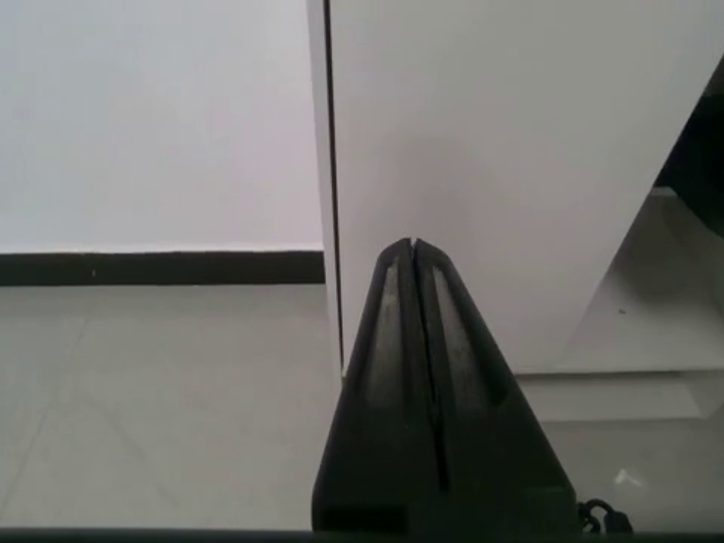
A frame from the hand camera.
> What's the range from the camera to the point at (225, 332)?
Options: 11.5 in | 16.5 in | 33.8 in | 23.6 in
23.6 in
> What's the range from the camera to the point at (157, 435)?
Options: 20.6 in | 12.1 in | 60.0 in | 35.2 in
20.6 in
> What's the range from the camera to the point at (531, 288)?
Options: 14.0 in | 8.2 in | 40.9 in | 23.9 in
14.0 in
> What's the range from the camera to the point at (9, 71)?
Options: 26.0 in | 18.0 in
18.0 in
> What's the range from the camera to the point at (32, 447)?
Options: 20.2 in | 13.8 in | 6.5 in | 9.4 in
20.2 in
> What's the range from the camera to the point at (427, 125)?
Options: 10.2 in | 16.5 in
10.2 in
